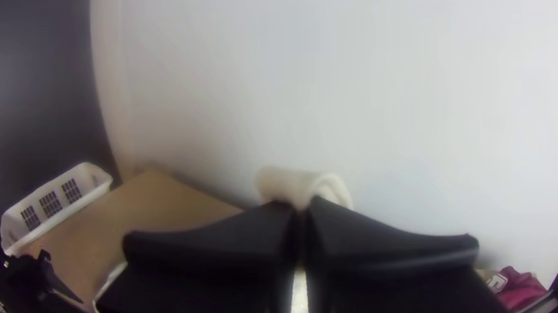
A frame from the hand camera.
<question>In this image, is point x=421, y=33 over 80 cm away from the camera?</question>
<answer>no</answer>
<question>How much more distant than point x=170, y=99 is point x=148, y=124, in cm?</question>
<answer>15.3 cm</answer>
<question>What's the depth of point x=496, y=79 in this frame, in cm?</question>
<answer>31.8 cm</answer>
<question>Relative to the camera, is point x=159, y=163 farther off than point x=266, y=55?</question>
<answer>yes</answer>
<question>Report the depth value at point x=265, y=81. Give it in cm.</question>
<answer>58.0 cm</answer>
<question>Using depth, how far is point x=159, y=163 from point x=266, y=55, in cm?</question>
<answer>75.6 cm</answer>
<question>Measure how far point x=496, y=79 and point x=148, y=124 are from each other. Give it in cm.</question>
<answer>115.8 cm</answer>
